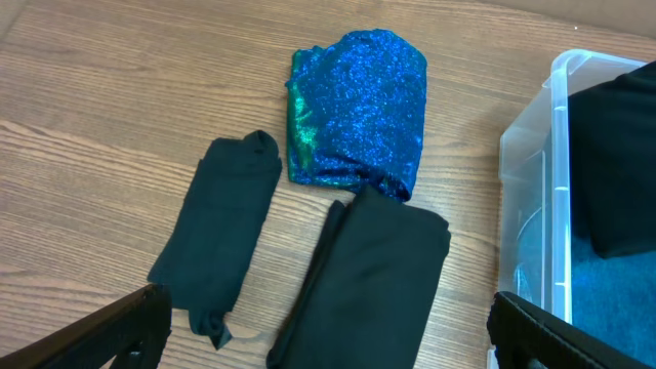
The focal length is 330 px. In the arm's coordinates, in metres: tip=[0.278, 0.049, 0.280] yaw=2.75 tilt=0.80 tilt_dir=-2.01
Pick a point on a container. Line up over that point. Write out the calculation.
Container: pixel (534, 165)
Where the gripper would land: (312, 302)
Error right in the picture ≈ 0.225 m
Error up in the picture ≈ 0.135 m
Picture right, in the arm's axes = (cos(yaw), sin(yaw)) = (cos(2.75), sin(2.75)) = (-0.924, 0.382)
Picture up, in the arm's axes = (-sin(yaw), cos(yaw)) = (-0.382, -0.924)
Move = error right × picture right + error up × picture up = 0.225 × (-0.924, 0.382) + 0.135 × (-0.382, -0.924) = (-0.259, -0.039) m
Goal = tip + move = (0.278, 0.049) + (-0.259, -0.039) = (0.019, 0.010) m
Distance to move = √((-0.259)² + (-0.039)²) = 0.262 m
Lined up already (within 0.02 m)? 0.262 ≥ 0.02, so no
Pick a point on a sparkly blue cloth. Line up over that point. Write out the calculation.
Sparkly blue cloth: pixel (356, 85)
Where the gripper would land: (312, 302)
Error right in the picture ≈ 0.042 m
Error up in the picture ≈ 0.231 m
Picture right, in the arm's axes = (cos(yaw), sin(yaw)) = (cos(2.75), sin(2.75)) = (-0.924, 0.382)
Picture up, in the arm's axes = (-sin(yaw), cos(yaw)) = (-0.382, -0.924)
Move = error right × picture right + error up × picture up = 0.042 × (-0.924, 0.382) + 0.231 × (-0.382, -0.924) = (-0.127, -0.197) m
Goal = tip + move = (0.278, 0.049) + (-0.127, -0.197) = (0.151, -0.148) m
Distance to move = √((-0.127)² + (-0.197)²) = 0.234 m
Lined up already (within 0.02 m)? 0.234 ≥ 0.02, so no
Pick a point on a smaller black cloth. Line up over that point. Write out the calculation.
Smaller black cloth: pixel (613, 107)
Where the gripper would land: (312, 302)
Error right in the picture ≈ 0.283 m
Error up in the picture ≈ 0.180 m
Picture right, in the arm's axes = (cos(yaw), sin(yaw)) = (cos(2.75), sin(2.75)) = (-0.924, 0.382)
Picture up, in the arm's axes = (-sin(yaw), cos(yaw)) = (-0.382, -0.924)
Move = error right × picture right + error up × picture up = 0.283 × (-0.924, 0.382) + 0.180 × (-0.382, -0.924) = (-0.330, -0.058) m
Goal = tip + move = (0.278, 0.049) + (-0.330, -0.058) = (-0.052, -0.009) m
Distance to move = √((-0.330)² + (-0.058)²) = 0.335 m
Lined up already (within 0.02 m)? 0.335 ≥ 0.02, so no
